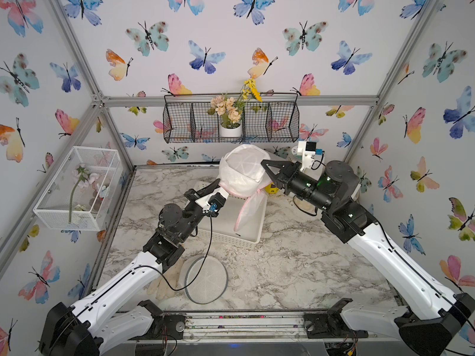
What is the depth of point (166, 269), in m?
0.555
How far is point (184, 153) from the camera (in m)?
1.229
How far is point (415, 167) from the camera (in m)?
0.783
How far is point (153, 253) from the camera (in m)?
0.537
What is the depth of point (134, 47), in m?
0.814
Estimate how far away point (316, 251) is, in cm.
93.1
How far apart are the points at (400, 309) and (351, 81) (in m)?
0.817
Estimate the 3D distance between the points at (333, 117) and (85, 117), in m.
1.066
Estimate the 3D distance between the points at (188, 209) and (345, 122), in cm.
87.4
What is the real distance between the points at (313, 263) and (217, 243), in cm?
40.0
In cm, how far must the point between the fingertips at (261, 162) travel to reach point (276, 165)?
4.0
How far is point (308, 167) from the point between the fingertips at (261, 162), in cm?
12.0
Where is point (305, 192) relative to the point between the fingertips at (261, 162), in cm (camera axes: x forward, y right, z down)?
-7.2, 9.3, 8.2
